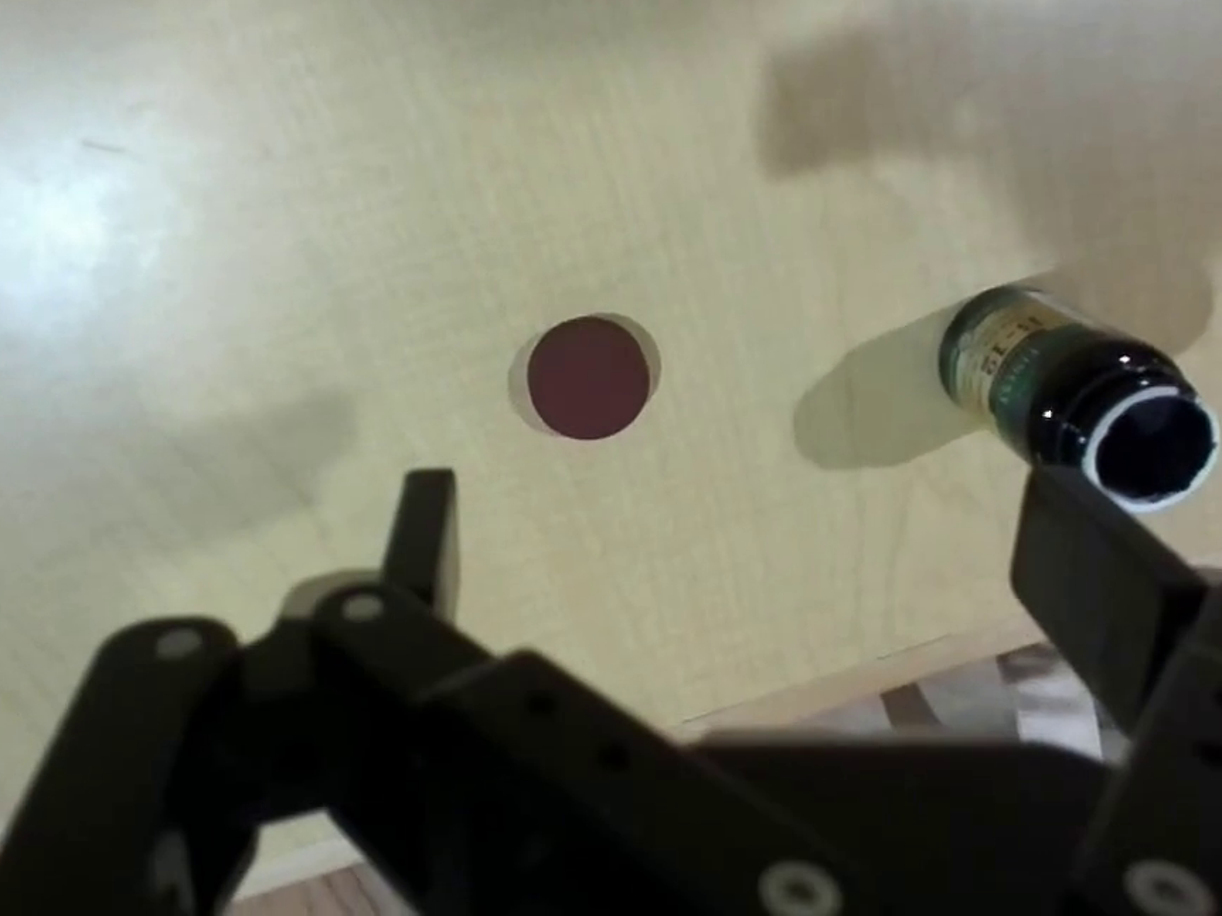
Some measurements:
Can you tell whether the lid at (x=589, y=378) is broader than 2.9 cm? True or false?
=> true
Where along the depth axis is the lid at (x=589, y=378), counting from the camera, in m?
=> 0.346 m
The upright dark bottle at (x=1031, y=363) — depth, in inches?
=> 11.9 in
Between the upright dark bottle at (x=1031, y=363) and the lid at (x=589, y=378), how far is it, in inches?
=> 5.3 in
